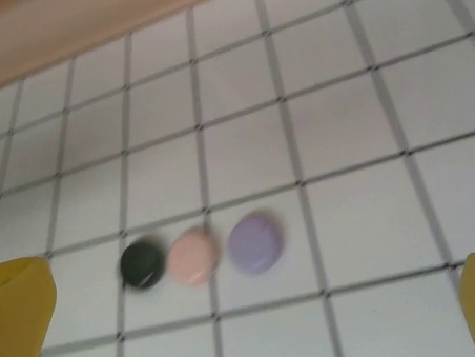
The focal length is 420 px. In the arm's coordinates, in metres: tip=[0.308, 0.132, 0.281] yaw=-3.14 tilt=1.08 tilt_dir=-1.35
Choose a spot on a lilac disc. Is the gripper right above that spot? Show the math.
Lilac disc: at (254, 240)
Where the gripper would land: (393, 354)
Error right in the picture ≈ -0.098 m
Error up in the picture ≈ 0.091 m
Picture right, in the arm's axes = (cos(yaw), sin(yaw)) = (cos(-3.14), sin(-3.14)) = (-1.000, -0.002)
Picture up, in the arm's axes = (-sin(yaw), cos(yaw)) = (0.002, -1.000)
Move = error right · picture right + error up · picture up = -0.098 · (-1.000, -0.002) + 0.091 · (0.002, -1.000) = (0.098, -0.091) m
Target = tip + move = (0.308, 0.132) + (0.098, -0.091) = (0.406, 0.041) m
Distance to move = √(0.098² + (-0.091)²) = 0.134 m
Lined up (within 0.02 m)? 0.134 ≥ 0.02, so no
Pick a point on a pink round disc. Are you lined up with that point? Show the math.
Pink round disc: at (194, 252)
Where the gripper would land: (393, 354)
Error right in the picture ≈ -0.157 m
Error up in the picture ≈ 0.087 m
Picture right, in the arm's axes = (cos(yaw), sin(yaw)) = (cos(-3.14), sin(-3.14)) = (-1.000, -0.002)
Picture up, in the arm's axes = (-sin(yaw), cos(yaw)) = (0.002, -1.000)
Move = error right · picture right + error up · picture up = -0.157 · (-1.000, -0.002) + 0.087 · (0.002, -1.000) = (0.157, -0.087) m
Target = tip + move = (0.308, 0.132) + (0.157, -0.087) = (0.465, 0.045) m
Distance to move = √(0.157² + (-0.087)²) = 0.179 m
Lined up (within 0.02 m)? 0.179 ≥ 0.02, so no
